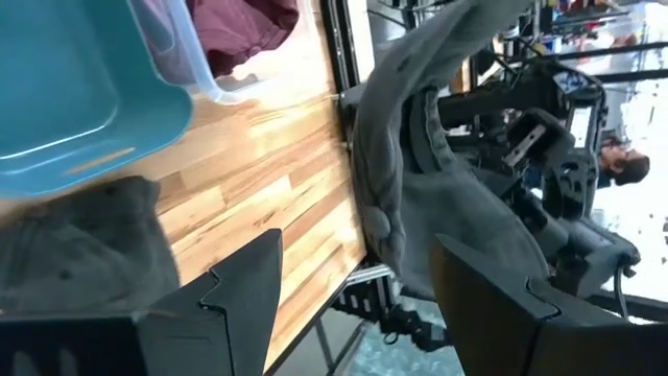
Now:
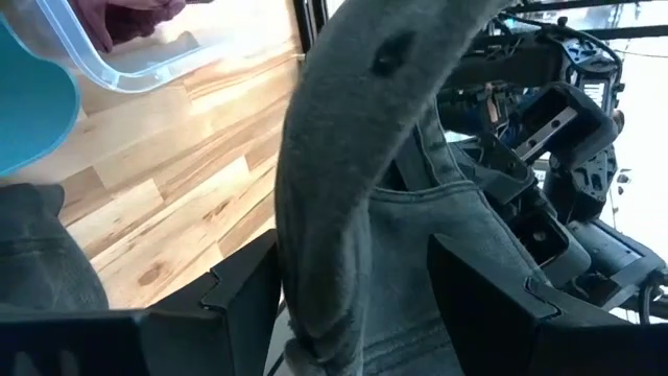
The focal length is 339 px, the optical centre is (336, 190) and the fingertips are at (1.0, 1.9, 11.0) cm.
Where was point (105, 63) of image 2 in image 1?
[215, 83]
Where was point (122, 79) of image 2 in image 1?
[223, 95]
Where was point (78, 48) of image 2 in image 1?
[200, 74]
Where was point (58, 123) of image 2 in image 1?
[174, 129]
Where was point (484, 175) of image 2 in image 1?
[481, 174]
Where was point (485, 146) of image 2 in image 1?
[482, 156]
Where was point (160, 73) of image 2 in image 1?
[244, 94]
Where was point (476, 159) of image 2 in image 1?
[476, 165]
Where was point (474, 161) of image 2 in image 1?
[474, 166]
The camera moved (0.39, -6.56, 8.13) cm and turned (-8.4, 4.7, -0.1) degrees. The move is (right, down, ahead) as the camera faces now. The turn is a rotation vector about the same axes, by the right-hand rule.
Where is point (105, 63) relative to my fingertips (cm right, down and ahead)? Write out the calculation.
Same point in image 1: (215, 83)
Lens distortion: small
Without the rotation = (215, 83) rotated by (8.4, -4.7, 0.1) degrees = (174, 20)
Shift in x = 174 - 105 = 69 px
Pixels from centre = 174 - 336 = -162 px
Depth = (focal length * move right - pixels from centre * move ahead) / shift = (339 * 0.39 - (-162) * 8.13) / 69 = (132.21 - (-1317.06)) / 69 = 1449.27 / 69 = 21.0 cm
Right of the camera ~ -14.5 cm
Down from the camera ~ -8.0 cm
From the fingertips = (right, down, depth) - fingertips = (-14.5, -8.0, 21.0) - (1.0, 1.9, 11.0) = (-15.5, -9.9, 10.0) cm
Is that point where the fingertips would close? no
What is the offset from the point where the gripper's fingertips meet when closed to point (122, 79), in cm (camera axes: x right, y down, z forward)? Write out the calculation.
Same point in image 1: (223, 95)
Lens distortion: small
Without the rotation = (223, 95) rotated by (8.4, -4.7, 0.1) degrees = (184, 34)
Shift in x = 184 - 122 = 62 px
Pixels from centre = 184 - 336 = -152 px
Depth = (focal length * move right - pixels from centre * move ahead) / shift = (339 * 0.39 - (-152) * 8.13) / 62 = (132.21 - (-1235.76)) / 62 = 1367.97 / 62 = 22.1 cm
Right of the camera ~ -14.1 cm
Down from the camera ~ -7.3 cm
From the fingertips = (right, down, depth) - fingertips = (-14.1, -7.3, 22.1) - (1.0, 1.9, 11.0) = (-15.1, -9.2, 11.1) cm
Is that point where the fingertips would close? no
